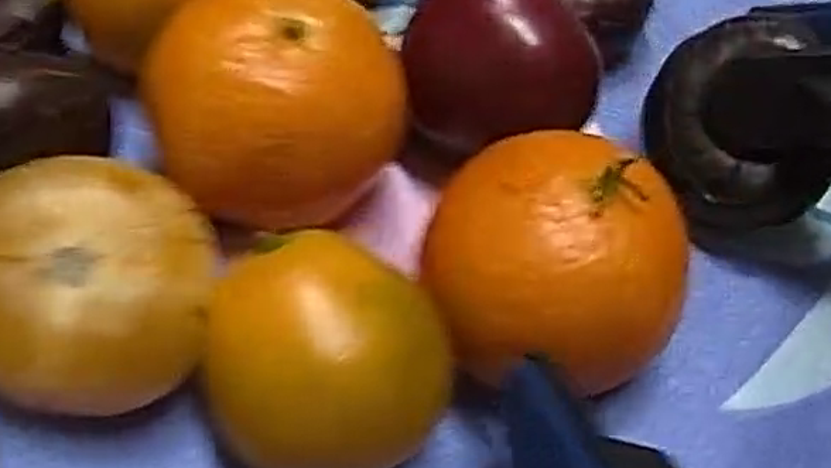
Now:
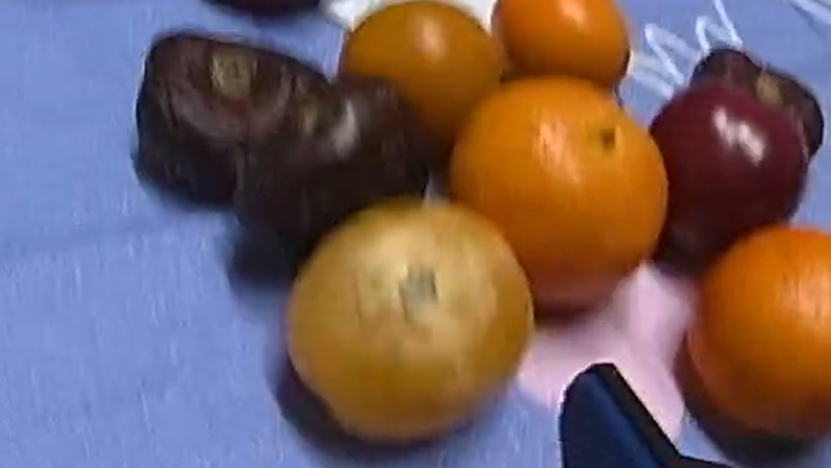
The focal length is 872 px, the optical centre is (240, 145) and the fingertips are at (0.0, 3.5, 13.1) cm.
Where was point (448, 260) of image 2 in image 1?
[66, 191]
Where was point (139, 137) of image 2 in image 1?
out of view
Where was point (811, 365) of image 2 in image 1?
[559, 277]
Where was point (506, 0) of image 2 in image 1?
out of view
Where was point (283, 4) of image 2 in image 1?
out of view
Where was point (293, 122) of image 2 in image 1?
[16, 30]
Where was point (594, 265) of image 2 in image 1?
[292, 171]
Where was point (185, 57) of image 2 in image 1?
out of view
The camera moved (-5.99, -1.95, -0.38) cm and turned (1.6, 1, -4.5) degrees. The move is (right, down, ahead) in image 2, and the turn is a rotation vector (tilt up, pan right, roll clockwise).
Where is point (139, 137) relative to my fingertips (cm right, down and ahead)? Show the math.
Same point in image 1: out of view, so can't triangulate
Estimated depth ≈ 18.9 cm
Right of the camera = (x - centre x) × depth / focal length = (139 - 240) × 18.9 / 872 = -2.2 cm
Down from the camera = (y - centre y) × depth / focal length = (137 - 145) × 18.9 / 872 = -0.2 cm
Offset = (right, down, depth) - fingertips = (-2.2, -0.2, 18.9) - (0.0, 3.5, 13.1) = (-2.2, -3.7, 5.8) cm
Would the fingertips close on that exact spot? no
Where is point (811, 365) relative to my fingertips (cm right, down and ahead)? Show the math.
Same point in image 1: (559, 277)
Lens distortion: too large to triangulate
Estimated depth ≈ 13.1 cm
Right of the camera ≈ 10.5 cm
Down from the camera ≈ 4.0 cm
Offset = (right, down, depth) - fingertips = (10.5, 4.0, 13.1) - (0.0, 3.5, 13.1) = (10.5, 0.5, 0.0) cm
Would the fingertips close on that exact spot? no
